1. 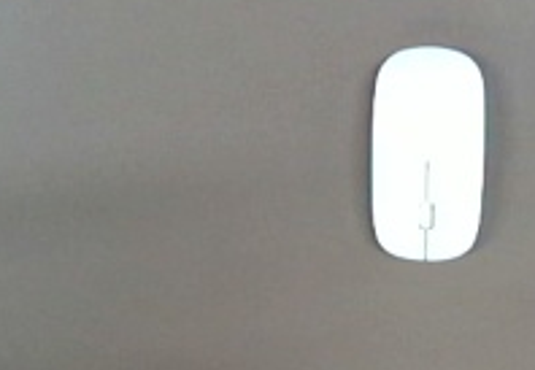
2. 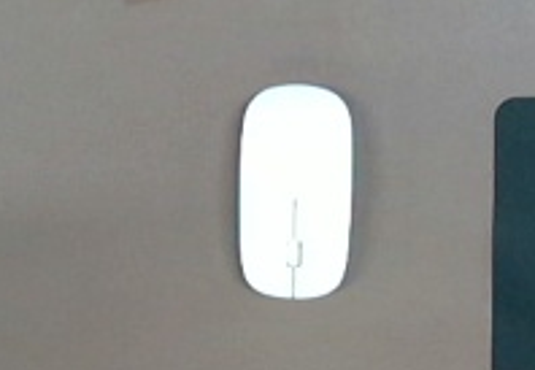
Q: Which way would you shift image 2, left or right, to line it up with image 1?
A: right
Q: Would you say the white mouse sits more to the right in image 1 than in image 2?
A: yes
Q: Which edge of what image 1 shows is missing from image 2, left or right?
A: left
